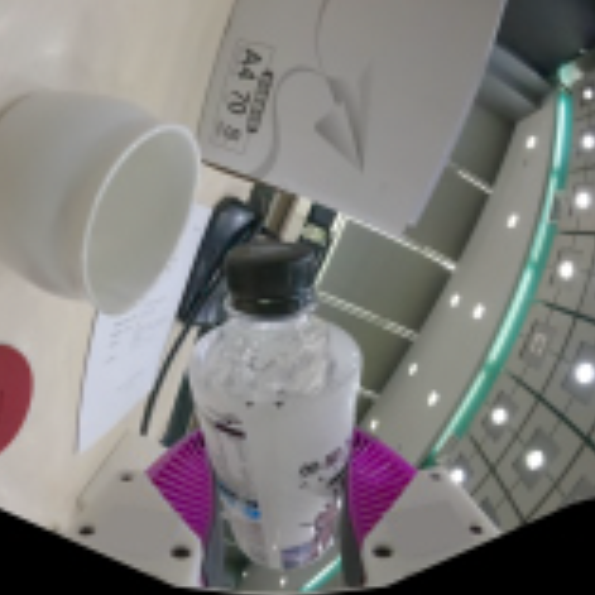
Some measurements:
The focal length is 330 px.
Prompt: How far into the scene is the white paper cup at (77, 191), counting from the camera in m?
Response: approx. 0.08 m

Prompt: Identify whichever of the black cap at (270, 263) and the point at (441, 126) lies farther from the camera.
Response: the point at (441, 126)

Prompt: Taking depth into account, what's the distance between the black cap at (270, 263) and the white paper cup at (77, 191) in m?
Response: approx. 0.06 m

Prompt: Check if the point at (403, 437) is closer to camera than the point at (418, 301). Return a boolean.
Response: true

